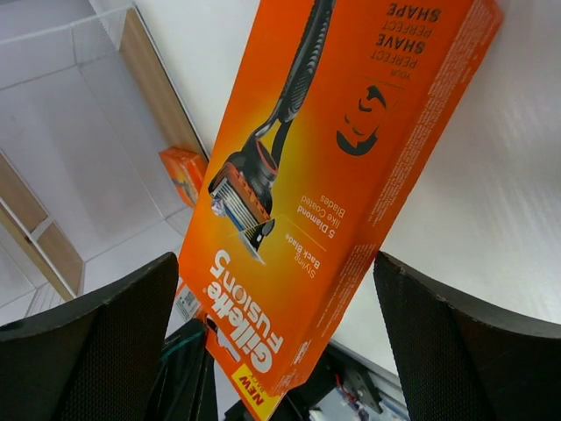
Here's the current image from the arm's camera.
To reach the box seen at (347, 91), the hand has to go right.
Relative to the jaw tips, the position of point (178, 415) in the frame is lower.
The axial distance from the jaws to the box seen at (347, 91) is 0.033 metres.
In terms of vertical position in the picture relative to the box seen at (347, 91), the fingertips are further down.
